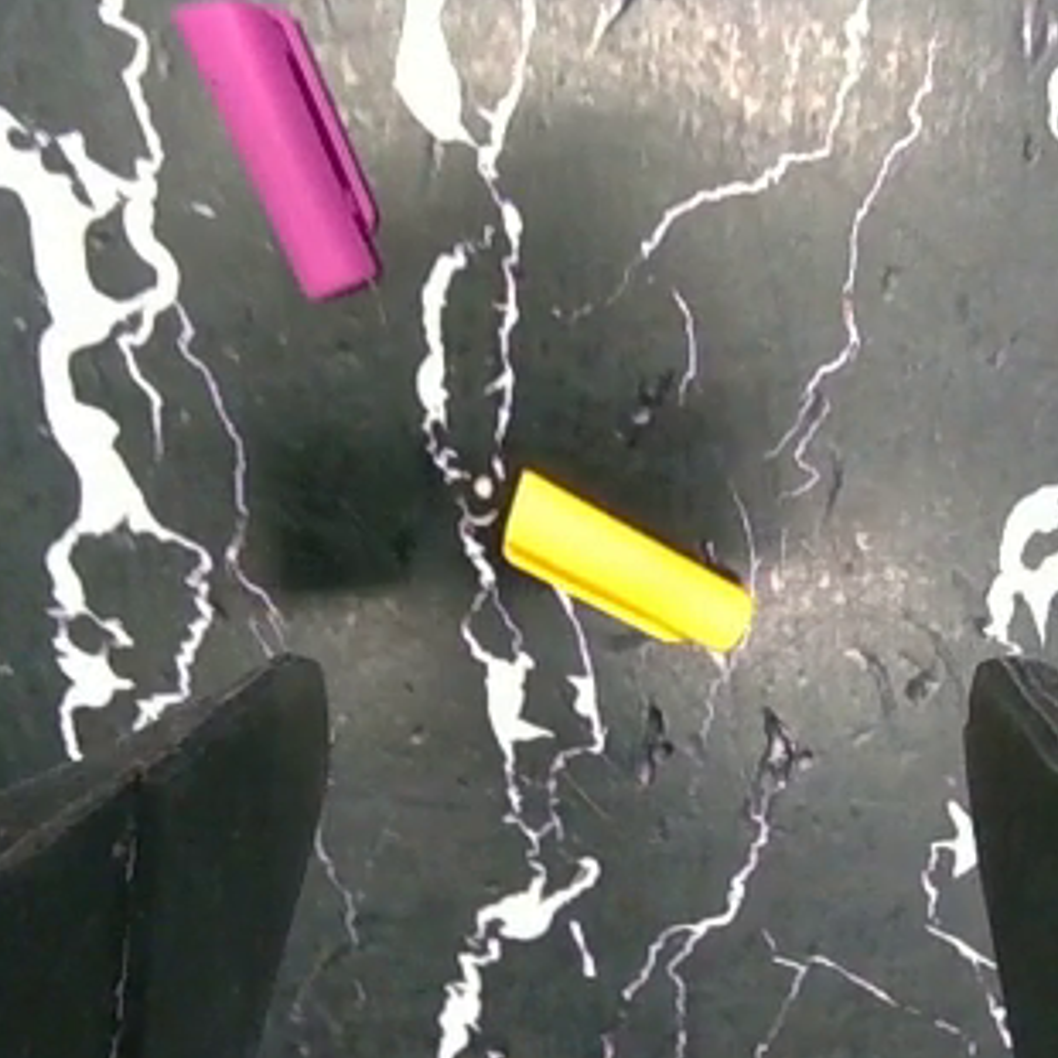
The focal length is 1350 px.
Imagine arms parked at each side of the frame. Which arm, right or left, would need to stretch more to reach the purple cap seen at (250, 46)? right
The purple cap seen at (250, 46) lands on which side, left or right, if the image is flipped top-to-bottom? left
